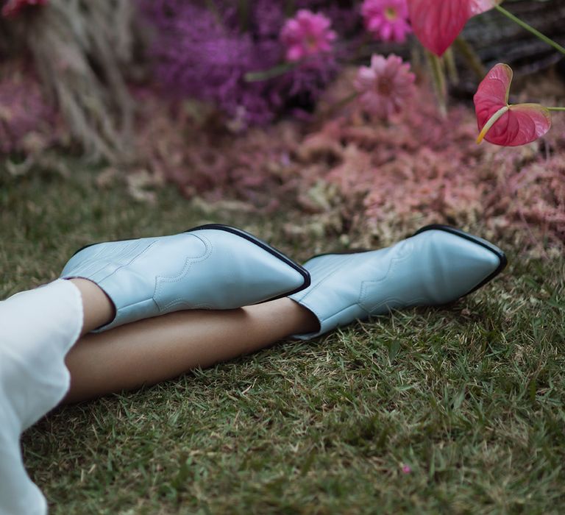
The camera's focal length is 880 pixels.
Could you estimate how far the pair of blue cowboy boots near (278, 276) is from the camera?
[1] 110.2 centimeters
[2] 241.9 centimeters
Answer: 1
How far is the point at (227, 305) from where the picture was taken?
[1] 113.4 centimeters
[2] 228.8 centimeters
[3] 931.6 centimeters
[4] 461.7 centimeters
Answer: 1
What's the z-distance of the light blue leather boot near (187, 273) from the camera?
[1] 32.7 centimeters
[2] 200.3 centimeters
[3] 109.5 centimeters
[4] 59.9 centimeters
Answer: 3
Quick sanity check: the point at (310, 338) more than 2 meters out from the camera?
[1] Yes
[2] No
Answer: 2
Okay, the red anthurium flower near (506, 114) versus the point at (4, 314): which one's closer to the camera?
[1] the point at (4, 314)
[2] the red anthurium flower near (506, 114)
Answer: 1
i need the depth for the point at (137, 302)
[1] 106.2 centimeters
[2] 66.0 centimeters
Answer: 1
